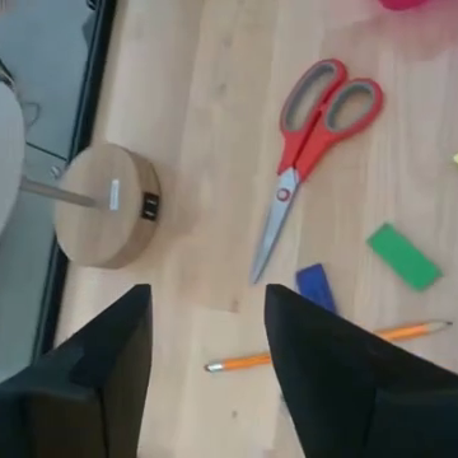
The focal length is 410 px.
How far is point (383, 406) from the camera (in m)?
0.056
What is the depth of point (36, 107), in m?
2.544
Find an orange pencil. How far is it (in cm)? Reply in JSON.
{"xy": [411, 331], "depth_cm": 26.4}
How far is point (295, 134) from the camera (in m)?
0.338
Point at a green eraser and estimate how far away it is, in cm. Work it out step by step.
Pixel: (396, 249)
Edges: (376, 231), (431, 283)
Span in the image = √((431 - 376)² + (283 - 231)²) = 76 px
Actual span ≈ 4.7 cm
Distance = focal length · actual span / span in the image = 410 · 4.7 / 76 = 25.4 cm
